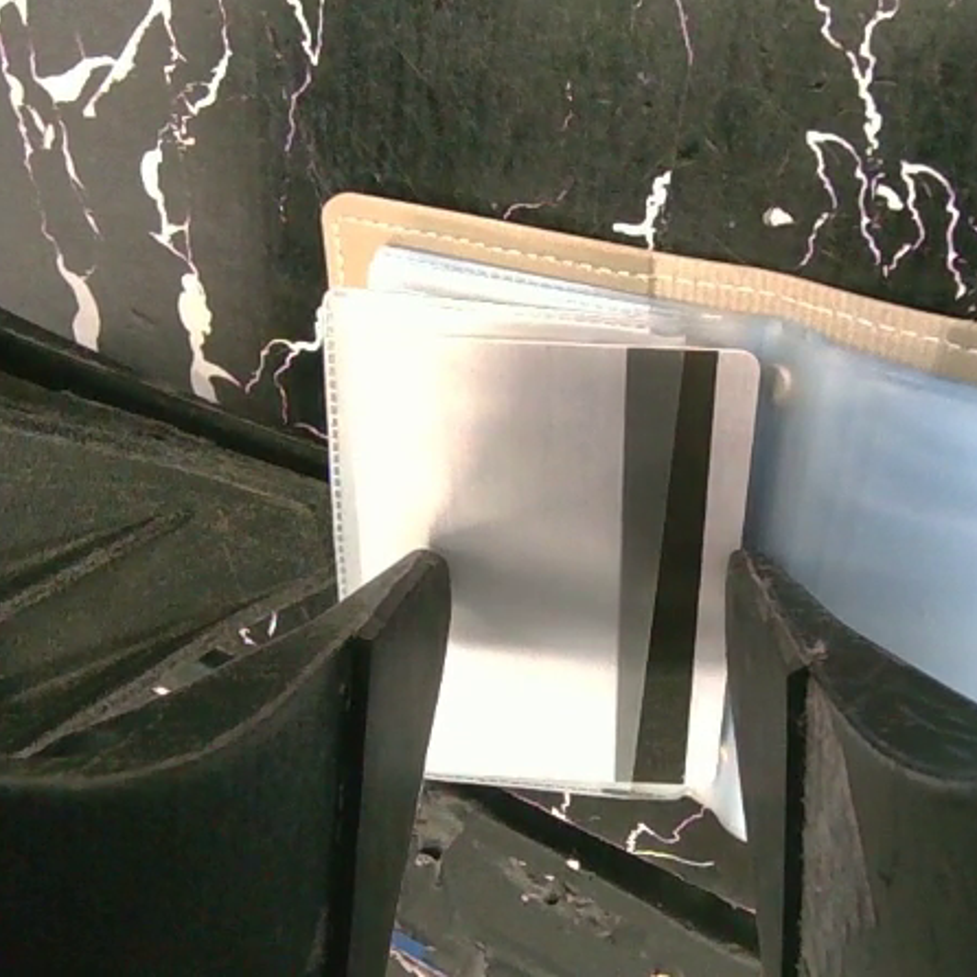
- the thin silvery rectangular credit card @ (542,456) forward separation from the gripper tips along the approach axis: 2.0 cm
- the thin silvery rectangular credit card @ (542,456) lateral position vs fingertips: left 0.7 cm
